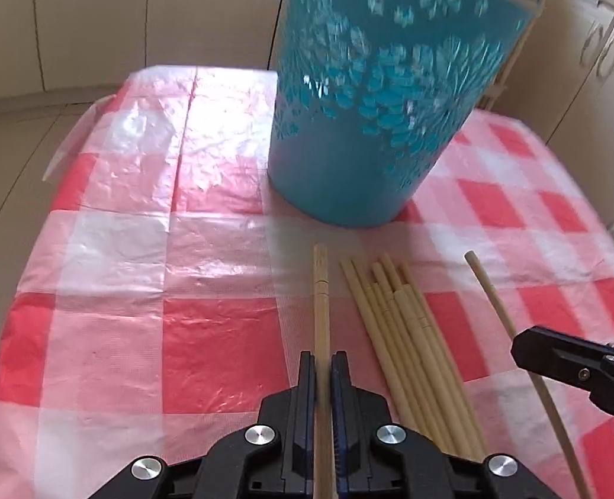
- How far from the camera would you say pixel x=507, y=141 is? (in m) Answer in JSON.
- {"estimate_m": 0.367}
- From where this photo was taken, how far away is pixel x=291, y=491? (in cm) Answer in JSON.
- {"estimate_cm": 6.3}
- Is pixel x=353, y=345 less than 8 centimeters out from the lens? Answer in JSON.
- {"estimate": false}
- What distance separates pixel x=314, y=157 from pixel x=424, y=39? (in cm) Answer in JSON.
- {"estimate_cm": 8.7}
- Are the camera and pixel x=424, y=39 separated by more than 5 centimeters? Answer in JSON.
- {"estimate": true}
